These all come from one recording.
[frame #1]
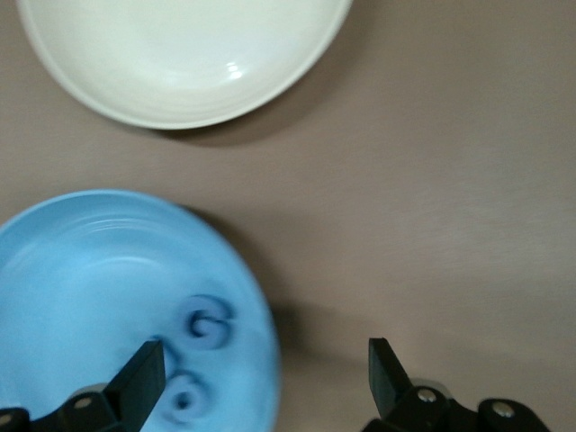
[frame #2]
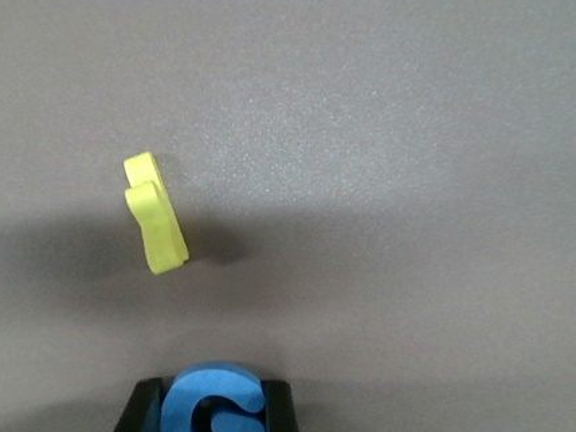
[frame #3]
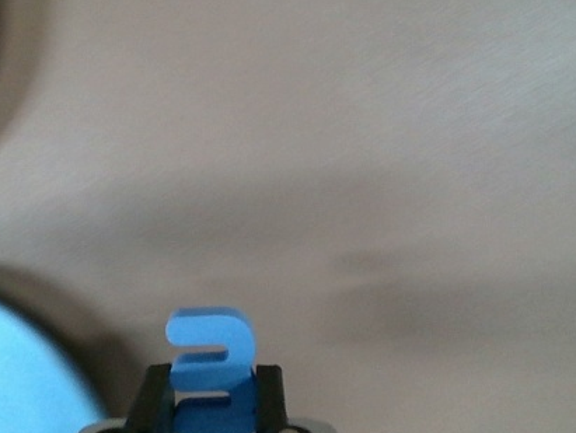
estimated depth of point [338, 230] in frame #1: 203 mm
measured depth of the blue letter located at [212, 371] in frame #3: 144 mm
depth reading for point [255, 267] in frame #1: 207 mm
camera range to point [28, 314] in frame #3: 237 mm
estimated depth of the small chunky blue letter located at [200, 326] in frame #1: 201 mm
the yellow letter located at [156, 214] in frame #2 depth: 134 mm
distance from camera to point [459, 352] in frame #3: 216 mm
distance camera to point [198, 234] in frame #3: 223 mm
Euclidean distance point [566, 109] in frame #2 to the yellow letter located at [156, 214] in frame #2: 120 mm
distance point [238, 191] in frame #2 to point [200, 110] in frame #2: 26 mm
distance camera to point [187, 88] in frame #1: 212 mm
